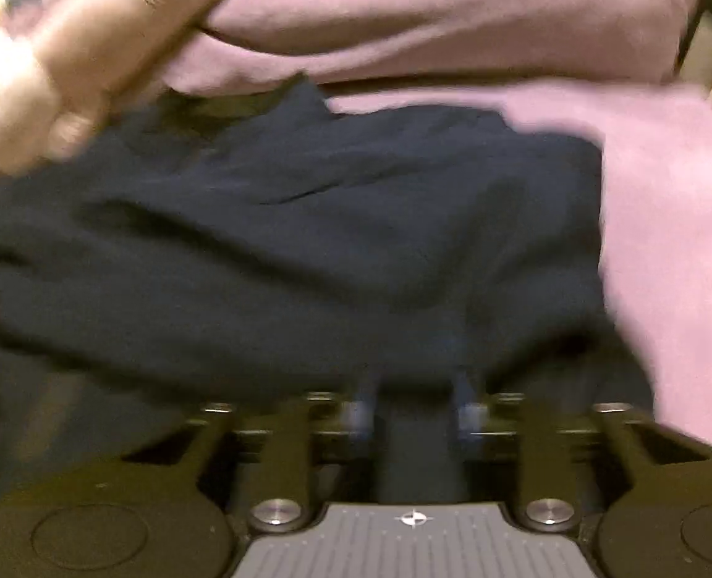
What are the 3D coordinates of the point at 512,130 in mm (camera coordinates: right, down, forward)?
(106, -109, 290)

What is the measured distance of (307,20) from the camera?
16.62 inches

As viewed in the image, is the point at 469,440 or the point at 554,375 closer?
the point at 469,440

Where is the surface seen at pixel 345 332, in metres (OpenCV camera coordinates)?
(-0.005, 0.019, 0.197)

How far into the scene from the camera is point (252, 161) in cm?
32.6

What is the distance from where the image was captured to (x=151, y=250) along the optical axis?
0.259 meters

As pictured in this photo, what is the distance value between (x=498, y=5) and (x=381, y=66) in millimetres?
134

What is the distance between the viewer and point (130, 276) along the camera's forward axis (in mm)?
250

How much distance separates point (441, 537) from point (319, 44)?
1.577 feet

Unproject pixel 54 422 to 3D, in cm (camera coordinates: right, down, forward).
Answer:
(-15.8, 6.9, 19.4)

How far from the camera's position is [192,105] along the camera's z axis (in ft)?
1.385

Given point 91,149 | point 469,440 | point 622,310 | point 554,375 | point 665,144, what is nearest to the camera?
point 469,440

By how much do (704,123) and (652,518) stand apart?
0.476 meters

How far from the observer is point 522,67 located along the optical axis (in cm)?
40.8

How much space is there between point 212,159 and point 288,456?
0.320 metres

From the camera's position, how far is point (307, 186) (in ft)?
0.934

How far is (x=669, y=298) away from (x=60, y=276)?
372 mm

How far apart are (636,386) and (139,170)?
1.242ft

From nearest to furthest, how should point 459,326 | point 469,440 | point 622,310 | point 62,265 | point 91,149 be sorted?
point 469,440 < point 459,326 < point 622,310 < point 62,265 < point 91,149

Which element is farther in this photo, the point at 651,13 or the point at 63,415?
the point at 651,13

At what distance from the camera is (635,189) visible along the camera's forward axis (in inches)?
10.94

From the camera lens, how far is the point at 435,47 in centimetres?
40.4

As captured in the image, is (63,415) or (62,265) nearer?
(63,415)
